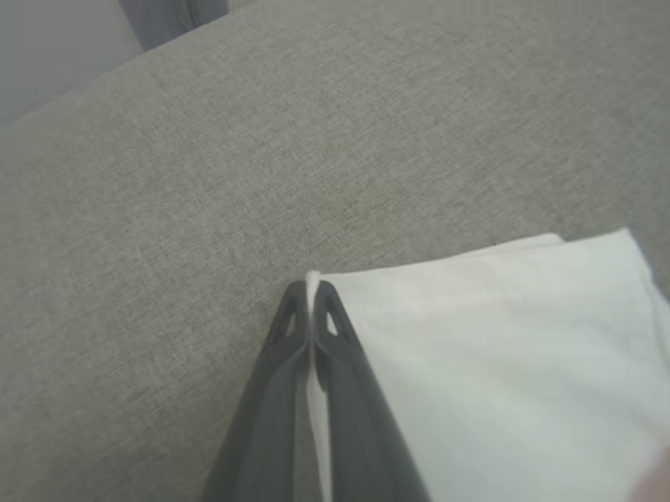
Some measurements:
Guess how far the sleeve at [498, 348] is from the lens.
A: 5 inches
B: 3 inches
A
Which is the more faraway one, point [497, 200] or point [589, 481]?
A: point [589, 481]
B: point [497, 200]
B
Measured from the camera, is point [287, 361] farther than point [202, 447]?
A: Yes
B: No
B
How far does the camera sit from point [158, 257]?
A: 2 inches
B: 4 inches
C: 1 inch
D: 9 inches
B
